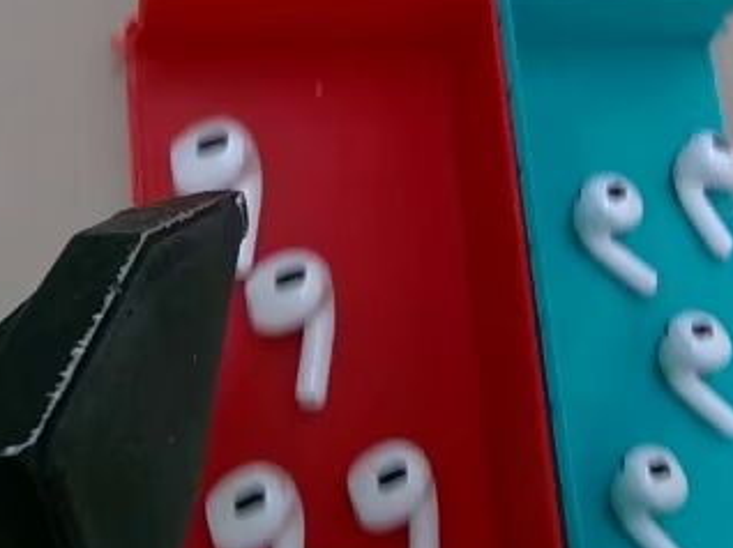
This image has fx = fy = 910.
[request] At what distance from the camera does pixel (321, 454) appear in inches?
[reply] 7.5 inches
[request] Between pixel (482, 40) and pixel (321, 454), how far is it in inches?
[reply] 3.6 inches
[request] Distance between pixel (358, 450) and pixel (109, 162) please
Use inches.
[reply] 3.0 inches
